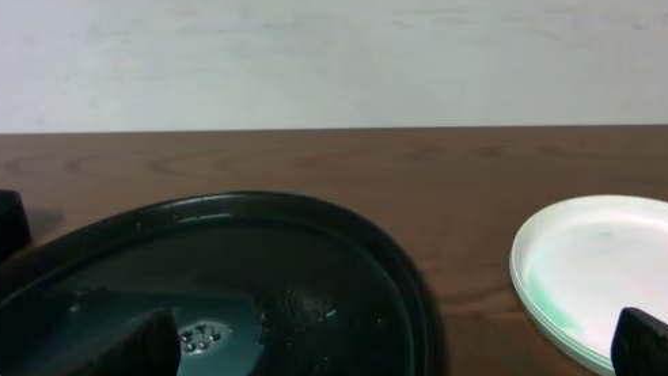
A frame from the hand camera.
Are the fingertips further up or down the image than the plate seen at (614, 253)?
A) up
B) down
B

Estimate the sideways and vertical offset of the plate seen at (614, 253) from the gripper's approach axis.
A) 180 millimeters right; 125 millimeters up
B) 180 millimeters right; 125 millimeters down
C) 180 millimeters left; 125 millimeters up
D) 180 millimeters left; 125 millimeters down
B

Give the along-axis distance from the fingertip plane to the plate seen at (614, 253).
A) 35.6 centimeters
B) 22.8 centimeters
B

